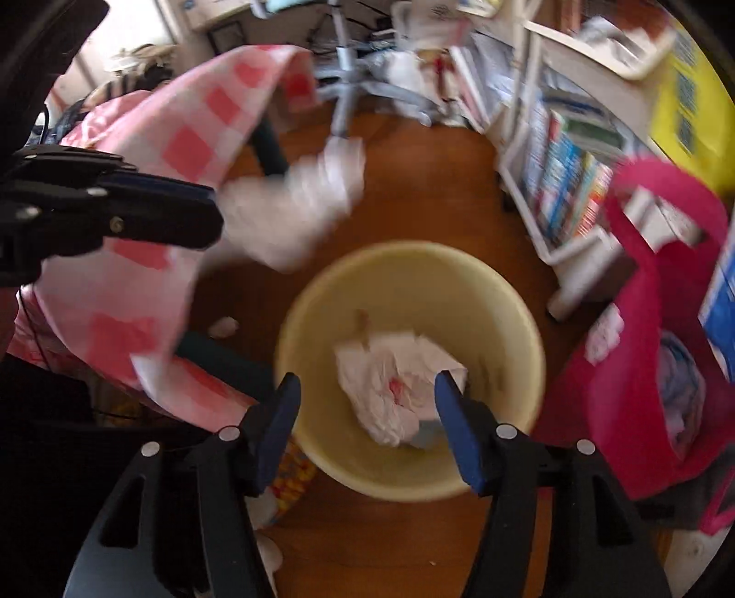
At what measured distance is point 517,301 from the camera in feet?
0.701

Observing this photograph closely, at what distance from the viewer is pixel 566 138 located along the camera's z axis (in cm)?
32.4

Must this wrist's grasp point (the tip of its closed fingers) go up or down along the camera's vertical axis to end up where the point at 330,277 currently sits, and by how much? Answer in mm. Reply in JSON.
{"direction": "up", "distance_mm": 63}

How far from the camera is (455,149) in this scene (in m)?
0.692

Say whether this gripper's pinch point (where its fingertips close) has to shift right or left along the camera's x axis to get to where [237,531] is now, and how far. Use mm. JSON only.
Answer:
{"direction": "left", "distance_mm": 28}

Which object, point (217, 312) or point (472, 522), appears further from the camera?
point (217, 312)

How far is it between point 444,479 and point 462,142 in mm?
853

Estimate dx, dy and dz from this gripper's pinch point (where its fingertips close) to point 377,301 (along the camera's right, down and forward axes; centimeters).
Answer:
(0.9, -4.4, 15.3)

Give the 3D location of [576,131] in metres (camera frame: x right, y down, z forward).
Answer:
(0.366, -0.310, 0.317)

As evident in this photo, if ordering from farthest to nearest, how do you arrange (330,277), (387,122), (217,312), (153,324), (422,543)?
1. (387,122)
2. (217,312)
3. (422,543)
4. (330,277)
5. (153,324)

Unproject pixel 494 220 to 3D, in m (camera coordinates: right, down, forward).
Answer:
(0.278, -0.193, 0.554)

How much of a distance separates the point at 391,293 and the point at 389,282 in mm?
16

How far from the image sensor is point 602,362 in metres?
0.201

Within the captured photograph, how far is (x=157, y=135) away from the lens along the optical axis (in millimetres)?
171

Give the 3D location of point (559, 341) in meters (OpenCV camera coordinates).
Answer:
(0.334, 0.056, 0.408)

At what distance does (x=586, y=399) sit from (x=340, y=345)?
26.2cm

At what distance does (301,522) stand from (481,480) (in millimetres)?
408

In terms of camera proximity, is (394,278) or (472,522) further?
(472,522)

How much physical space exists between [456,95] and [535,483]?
3.076 ft

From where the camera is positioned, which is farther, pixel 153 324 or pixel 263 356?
pixel 263 356

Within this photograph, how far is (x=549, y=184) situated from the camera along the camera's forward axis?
41.0cm

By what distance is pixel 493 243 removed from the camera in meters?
0.527

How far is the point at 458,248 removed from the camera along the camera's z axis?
1.756 ft

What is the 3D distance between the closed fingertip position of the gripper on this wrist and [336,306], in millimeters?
133

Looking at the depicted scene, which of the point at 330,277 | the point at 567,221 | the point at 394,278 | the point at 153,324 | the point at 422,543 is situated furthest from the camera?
the point at 567,221

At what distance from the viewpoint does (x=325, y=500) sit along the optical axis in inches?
13.71

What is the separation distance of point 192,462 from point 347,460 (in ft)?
0.546
